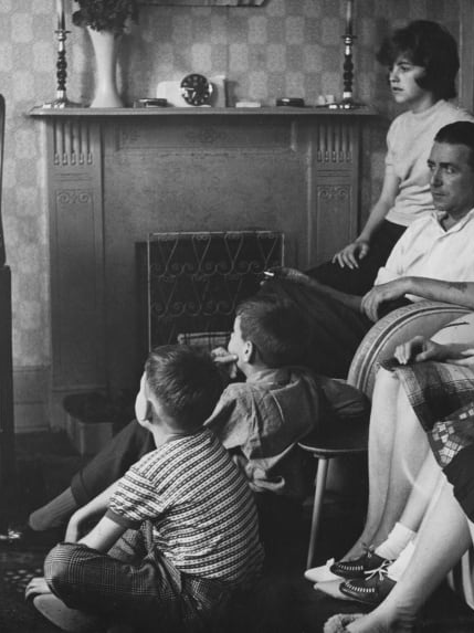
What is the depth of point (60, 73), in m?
4.238
